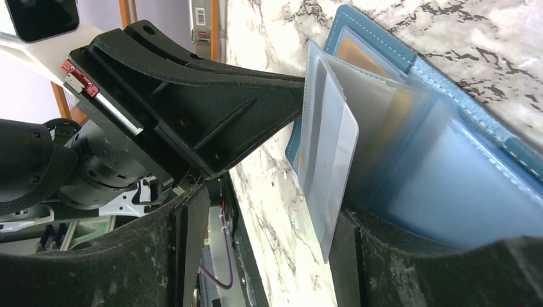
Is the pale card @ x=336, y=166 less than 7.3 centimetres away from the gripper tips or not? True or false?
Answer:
True
